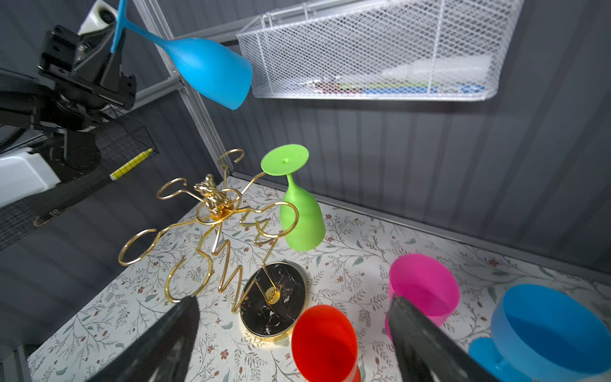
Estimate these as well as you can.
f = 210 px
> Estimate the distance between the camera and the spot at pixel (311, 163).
About 67.5 centimetres.
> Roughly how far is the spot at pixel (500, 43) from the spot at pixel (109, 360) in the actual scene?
About 83.9 centimetres.
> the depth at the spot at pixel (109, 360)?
About 47.6 centimetres.
